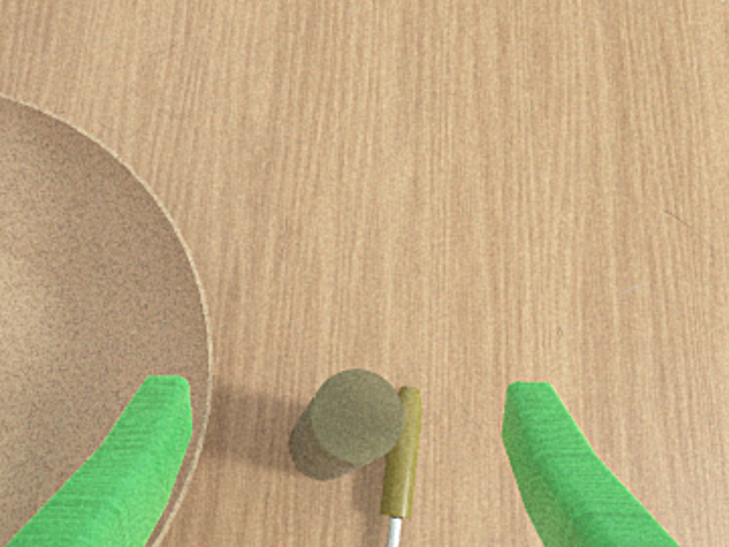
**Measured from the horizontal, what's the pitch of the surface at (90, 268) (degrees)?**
37

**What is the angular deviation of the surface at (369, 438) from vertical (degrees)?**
90

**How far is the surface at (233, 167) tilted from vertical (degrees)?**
90

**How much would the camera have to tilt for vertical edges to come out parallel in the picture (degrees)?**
68

